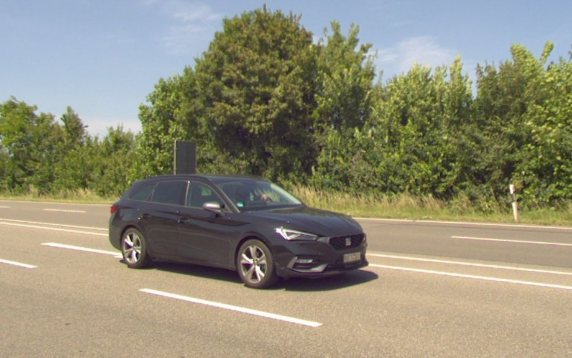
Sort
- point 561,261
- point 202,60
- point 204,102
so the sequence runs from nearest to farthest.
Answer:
point 561,261 < point 204,102 < point 202,60

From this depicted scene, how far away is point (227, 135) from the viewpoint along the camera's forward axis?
3081 centimetres

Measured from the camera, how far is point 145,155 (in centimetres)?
3464

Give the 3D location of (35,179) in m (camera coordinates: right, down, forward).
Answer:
(-16.83, 0.00, 42.18)

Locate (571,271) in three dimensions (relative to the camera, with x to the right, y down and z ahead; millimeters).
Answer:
(4209, 1315, 9092)

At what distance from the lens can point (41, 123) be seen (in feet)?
153

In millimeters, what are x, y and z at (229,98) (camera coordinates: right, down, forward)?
(-2564, -3606, 28586)

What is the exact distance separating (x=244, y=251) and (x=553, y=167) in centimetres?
1504

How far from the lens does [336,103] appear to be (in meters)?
26.1

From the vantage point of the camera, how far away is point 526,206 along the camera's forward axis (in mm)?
20269

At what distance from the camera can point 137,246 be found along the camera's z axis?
31.2 ft

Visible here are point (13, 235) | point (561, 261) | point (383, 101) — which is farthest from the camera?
point (383, 101)

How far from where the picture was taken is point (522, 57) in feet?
79.1

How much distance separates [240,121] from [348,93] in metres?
5.29

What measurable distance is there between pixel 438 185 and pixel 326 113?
6.96 m

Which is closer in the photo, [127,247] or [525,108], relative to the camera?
[127,247]

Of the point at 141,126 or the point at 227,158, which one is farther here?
the point at 141,126

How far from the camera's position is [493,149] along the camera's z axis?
21.4 metres

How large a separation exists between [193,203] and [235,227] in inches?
87.3

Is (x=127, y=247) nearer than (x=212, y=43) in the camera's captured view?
Yes

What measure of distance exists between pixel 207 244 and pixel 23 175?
3884 cm

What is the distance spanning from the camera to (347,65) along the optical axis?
1031 inches

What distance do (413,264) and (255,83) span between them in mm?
18331
